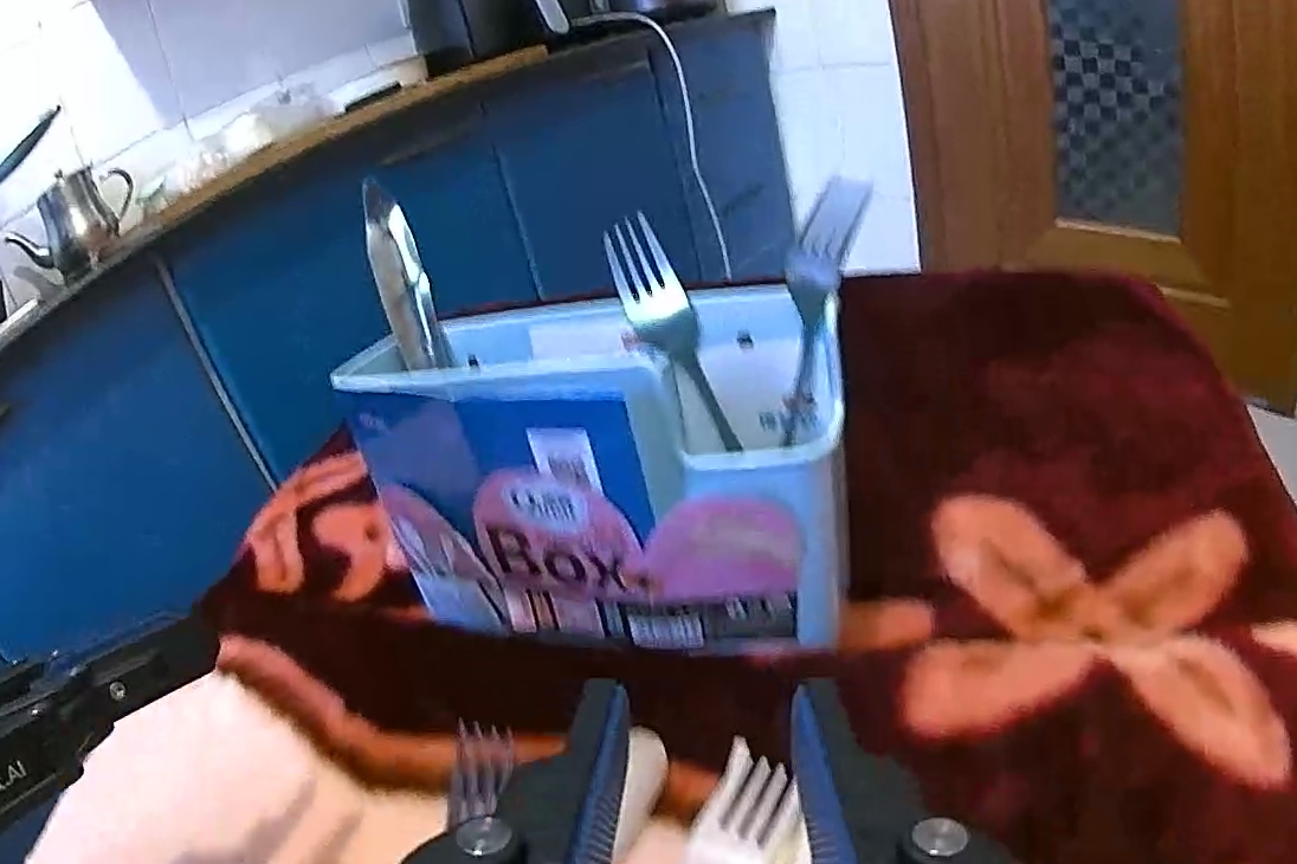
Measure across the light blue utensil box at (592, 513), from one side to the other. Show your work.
Actual size ≈ 13.0 cm
Opposite edges: (584, 302), (597, 638)
Size in the image = sqrt((597 - 584)^2 + (638 - 302)^2) = 336 px
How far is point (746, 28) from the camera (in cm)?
121.2
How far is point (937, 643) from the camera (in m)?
0.261
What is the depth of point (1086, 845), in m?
0.173
